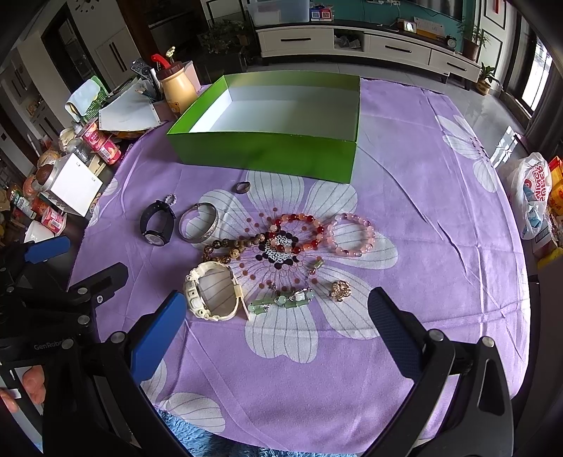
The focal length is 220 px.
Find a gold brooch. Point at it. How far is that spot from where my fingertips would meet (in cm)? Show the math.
Where the fingertips would meet: pixel (280, 288), depth: about 12.9 cm
Gold brooch: pixel (340, 289), depth: about 20.6 cm
Forward = object depth - fingertip depth = 20.6 - 12.9 = 7.7 cm
Right of the fingertips: about 6.1 cm
Down from the fingertips: about 2.5 cm
Total distance = sqrt(forward^2 + right^2 + down^2) = sqrt(7.7^2 + 6.1^2 + 2.5^2) = 10.1 cm
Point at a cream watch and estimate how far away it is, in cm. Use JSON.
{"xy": [211, 291], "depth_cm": 23.7}
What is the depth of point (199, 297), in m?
0.202
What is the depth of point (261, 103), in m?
0.399
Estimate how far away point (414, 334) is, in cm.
6.3
